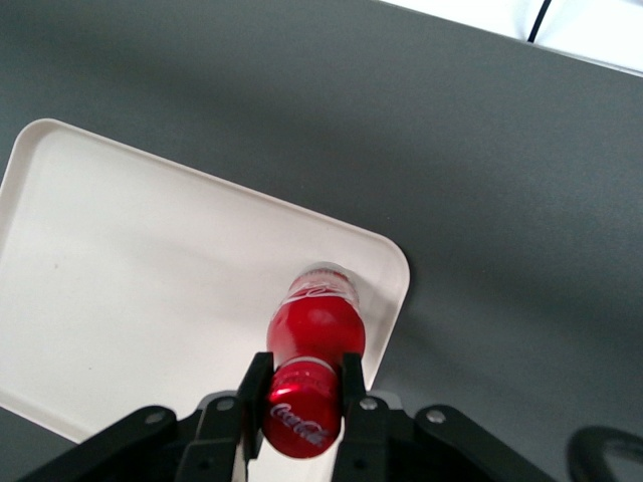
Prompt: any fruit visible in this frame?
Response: no, no fruit in view

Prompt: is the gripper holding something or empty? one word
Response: holding

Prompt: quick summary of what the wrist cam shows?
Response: A black gripper has a red Coca-Cola bottle between its fingers over a white tray on a dark grey surface.

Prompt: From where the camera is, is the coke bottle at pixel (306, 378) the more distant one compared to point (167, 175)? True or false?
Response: false

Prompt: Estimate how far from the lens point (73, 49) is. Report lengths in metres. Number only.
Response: 0.355

